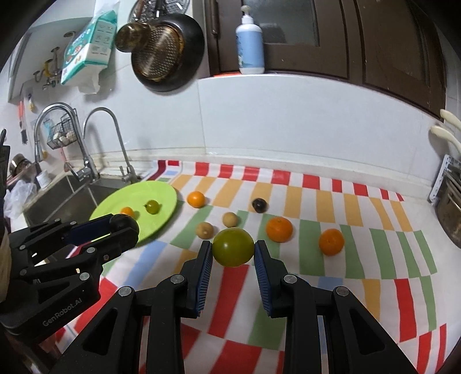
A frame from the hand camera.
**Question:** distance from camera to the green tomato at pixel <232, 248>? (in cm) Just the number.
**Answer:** 11.2

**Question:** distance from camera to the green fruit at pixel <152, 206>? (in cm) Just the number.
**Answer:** 32.5

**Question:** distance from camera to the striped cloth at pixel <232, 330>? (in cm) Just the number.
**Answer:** 16.4

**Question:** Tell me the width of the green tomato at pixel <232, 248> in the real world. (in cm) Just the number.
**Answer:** 2.9

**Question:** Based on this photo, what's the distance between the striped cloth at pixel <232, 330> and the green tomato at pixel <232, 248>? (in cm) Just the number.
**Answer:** 13.0

